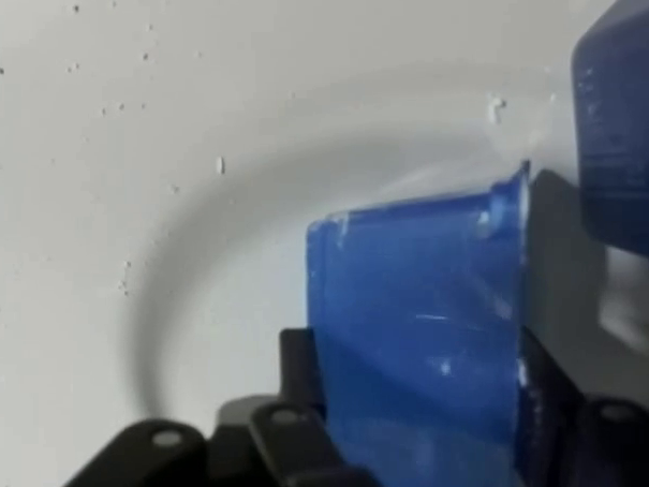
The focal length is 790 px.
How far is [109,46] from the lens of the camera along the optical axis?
7.69 inches

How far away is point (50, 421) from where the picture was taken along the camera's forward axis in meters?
0.20

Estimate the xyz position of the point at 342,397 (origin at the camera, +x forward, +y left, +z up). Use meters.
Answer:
(0.170, -0.004, -0.034)

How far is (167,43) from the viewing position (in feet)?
0.65

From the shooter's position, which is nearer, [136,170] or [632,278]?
[136,170]

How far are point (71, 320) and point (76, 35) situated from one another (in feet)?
0.23

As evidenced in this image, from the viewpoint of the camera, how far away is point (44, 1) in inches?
7.55

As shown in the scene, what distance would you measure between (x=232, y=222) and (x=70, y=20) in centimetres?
6.4

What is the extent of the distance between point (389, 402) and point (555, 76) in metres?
0.10

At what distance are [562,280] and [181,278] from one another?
10.5cm

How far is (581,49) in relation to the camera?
0.22 metres

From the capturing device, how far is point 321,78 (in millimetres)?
207

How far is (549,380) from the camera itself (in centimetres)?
14.4

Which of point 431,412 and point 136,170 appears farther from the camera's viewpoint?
point 136,170

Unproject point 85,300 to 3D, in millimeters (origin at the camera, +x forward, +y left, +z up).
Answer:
(199, 62, -15)

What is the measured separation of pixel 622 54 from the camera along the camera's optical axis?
196 mm

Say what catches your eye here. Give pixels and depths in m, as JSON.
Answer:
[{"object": "small blue cup", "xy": [417, 324], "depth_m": 0.165}]
